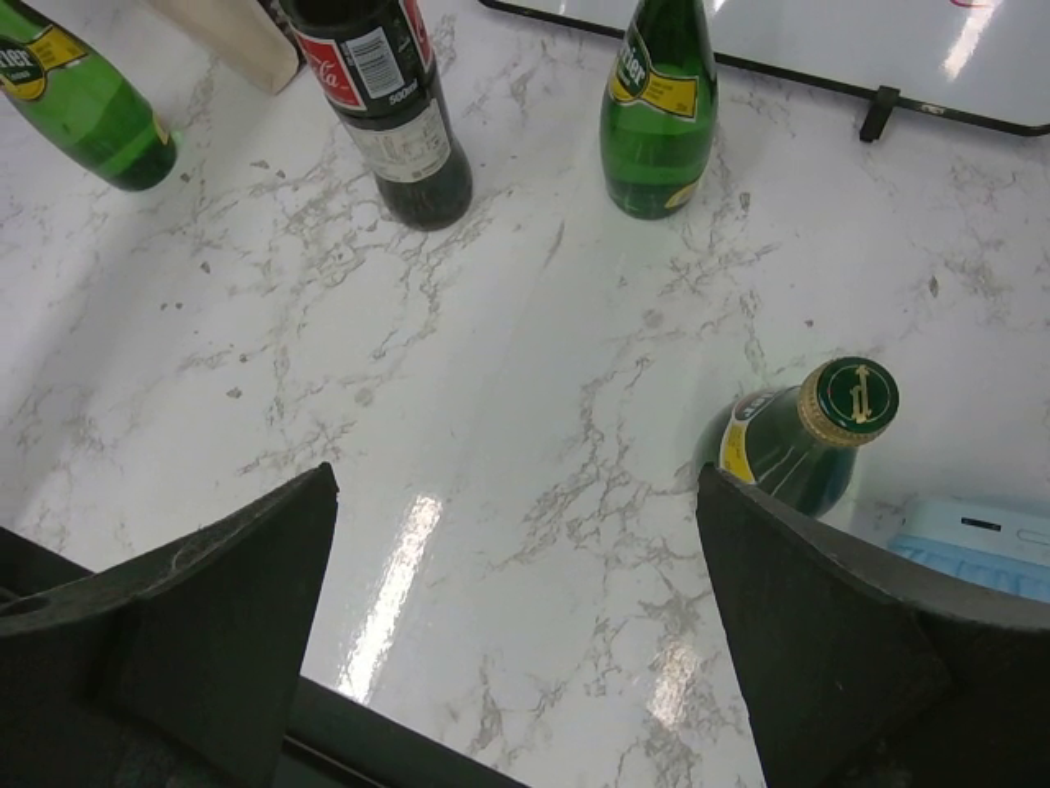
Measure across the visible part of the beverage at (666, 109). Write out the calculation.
Actual size ≈ 6.2 cm
Edge pixels: (602, 109), (716, 109)
Size in the image = 716 - 602 = 114 px
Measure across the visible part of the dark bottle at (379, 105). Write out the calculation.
Actual size ≈ 5.7 cm
Edge pixels: (343, 122), (438, 78)
Size in the image = √((438 - 343)² + (122 - 78)²) = 105 px
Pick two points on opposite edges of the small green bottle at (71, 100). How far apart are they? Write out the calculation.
Actual size ≈ 6.5 cm
Edge pixels: (42, 134), (106, 61)
Size in the image = √((106 - 42)² + (134 - 61)²) = 97 px
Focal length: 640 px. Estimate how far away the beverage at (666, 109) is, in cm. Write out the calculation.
Distance from the camera = focal length × actual size / size in the image = 640 × 6.2 / 114 = 34.8 cm
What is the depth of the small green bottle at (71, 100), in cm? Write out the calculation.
Distance from the camera = focal length × actual size / size in the image = 640 × 6.5 / 97 = 42.9 cm
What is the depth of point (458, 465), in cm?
40.1
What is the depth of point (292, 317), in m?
0.446
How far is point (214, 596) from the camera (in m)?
0.094
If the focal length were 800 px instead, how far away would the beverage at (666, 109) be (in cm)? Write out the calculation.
Distance from the camera = focal length × actual size / size in the image = 800 × 6.2 / 114 = 43.5 cm
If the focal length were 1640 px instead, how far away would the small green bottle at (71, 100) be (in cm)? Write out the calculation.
Distance from the camera = focal length × actual size / size in the image = 1640 × 6.5 / 97 = 109.9 cm
